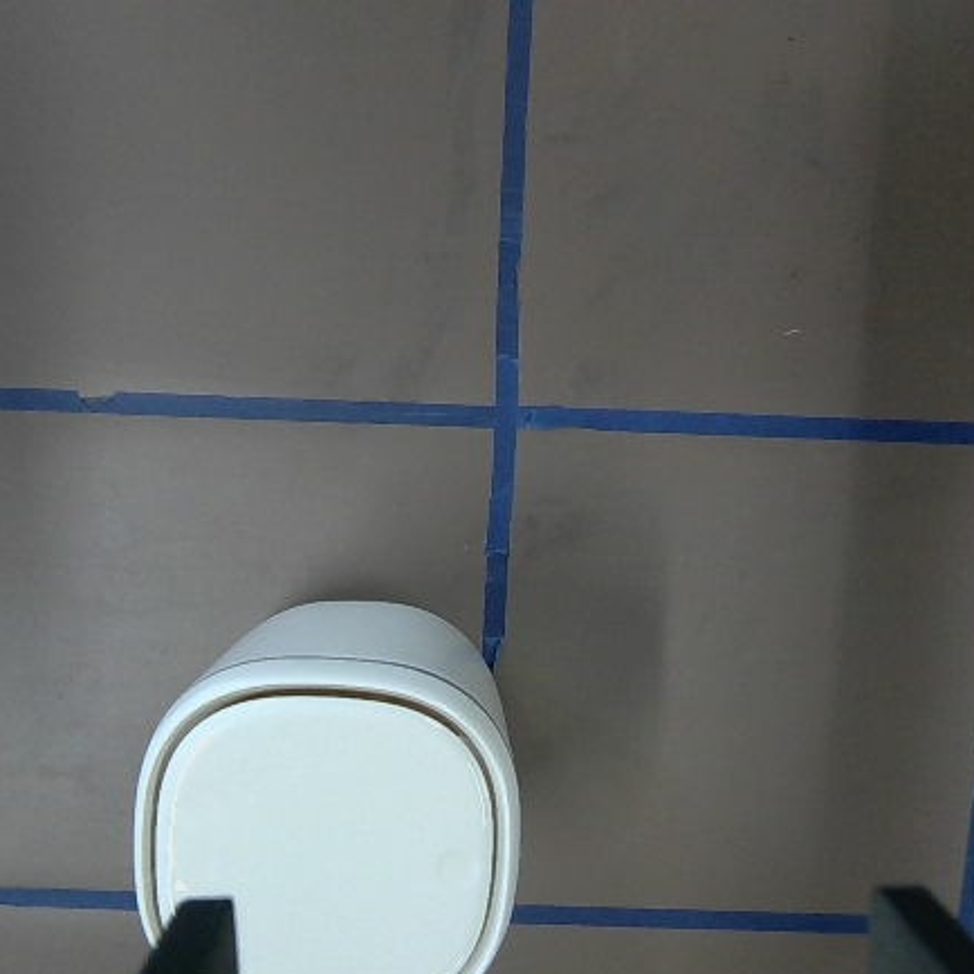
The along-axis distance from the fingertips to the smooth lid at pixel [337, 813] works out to 182mm.
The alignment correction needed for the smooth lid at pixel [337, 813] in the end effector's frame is 57mm left and 50mm down.
